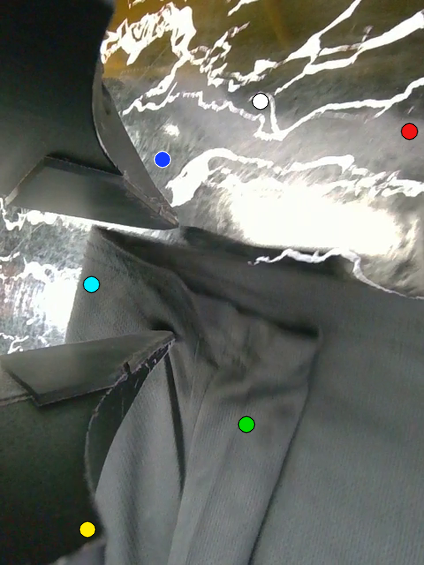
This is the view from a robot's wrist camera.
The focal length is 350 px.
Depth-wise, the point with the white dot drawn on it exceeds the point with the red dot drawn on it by 1.1 inches.
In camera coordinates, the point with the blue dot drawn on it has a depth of 6.5 inches.
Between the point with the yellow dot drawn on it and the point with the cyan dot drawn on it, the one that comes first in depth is the point with the yellow dot drawn on it.
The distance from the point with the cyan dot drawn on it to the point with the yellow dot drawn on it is 5.5 inches.
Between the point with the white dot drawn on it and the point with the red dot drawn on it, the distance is 2.4 inches.
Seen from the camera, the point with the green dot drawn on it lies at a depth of 4.9 inches.
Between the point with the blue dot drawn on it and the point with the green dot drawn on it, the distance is 4.9 inches.
